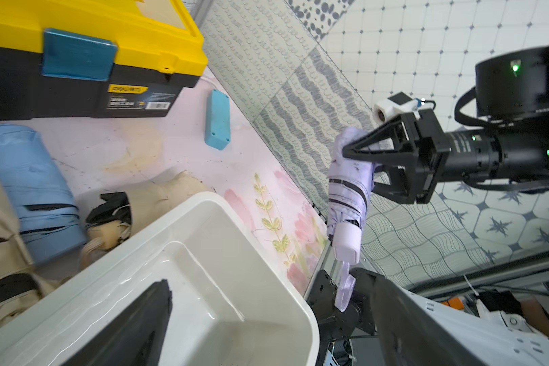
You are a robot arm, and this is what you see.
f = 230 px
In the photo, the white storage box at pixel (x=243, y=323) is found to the left of the gripper.
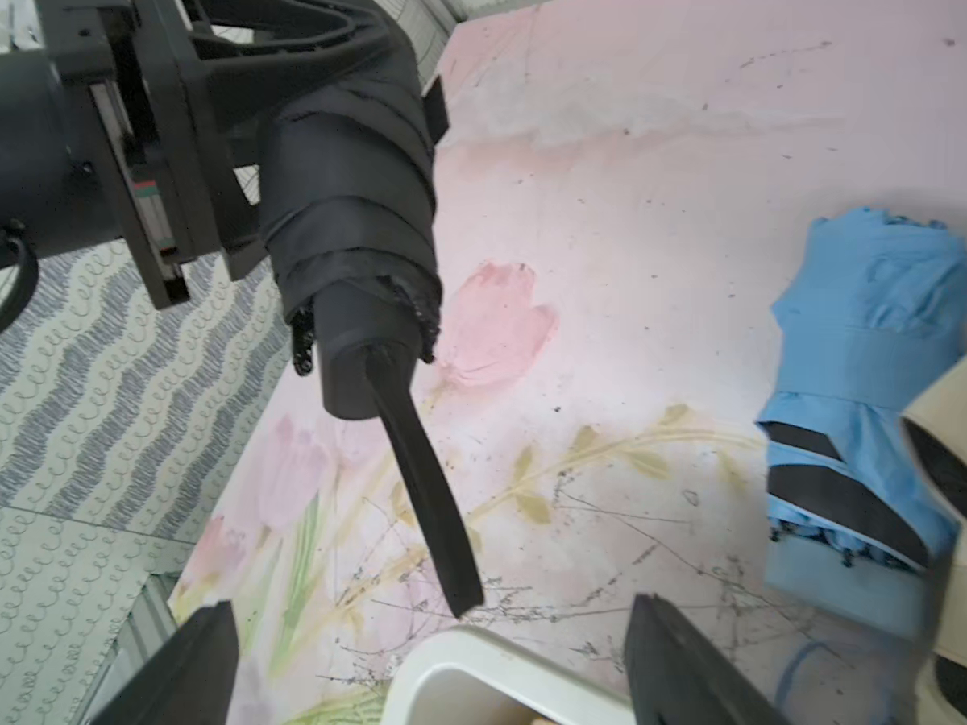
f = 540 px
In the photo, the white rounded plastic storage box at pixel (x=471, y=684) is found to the right of the gripper.
